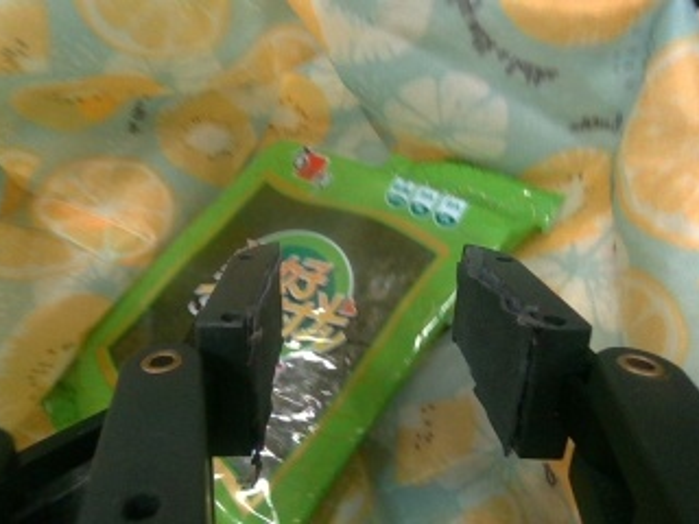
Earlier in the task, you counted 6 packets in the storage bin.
Query: What's the distance from my viewpoint to the packet located at (374,230)? Use a full sentence.
Result: The depth at the packet located at (374,230) is 16.3 centimetres.
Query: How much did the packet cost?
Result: I can't tell its price from the photo.
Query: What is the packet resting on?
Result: It is lying on a cloth printed with fruit slices.
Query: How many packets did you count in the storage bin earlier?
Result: 6 packets
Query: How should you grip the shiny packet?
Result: Gently, without crushing or tearing it
